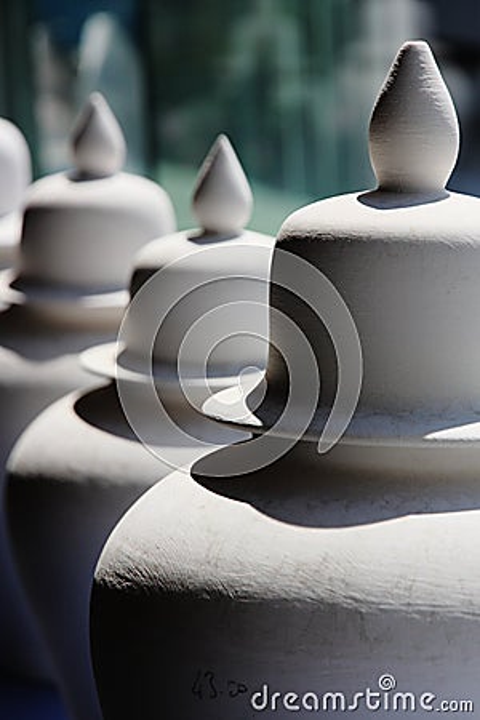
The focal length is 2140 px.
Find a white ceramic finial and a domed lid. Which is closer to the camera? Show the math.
White ceramic finial: pixel (413, 125), depth ≈ 89.2 cm
Domed lid: pixel (197, 292), depth ≈ 112.4 cm
Depths: 89.2 < 112.4
Answer: white ceramic finial
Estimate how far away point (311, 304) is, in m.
0.882
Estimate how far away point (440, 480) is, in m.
0.867
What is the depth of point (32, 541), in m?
1.147
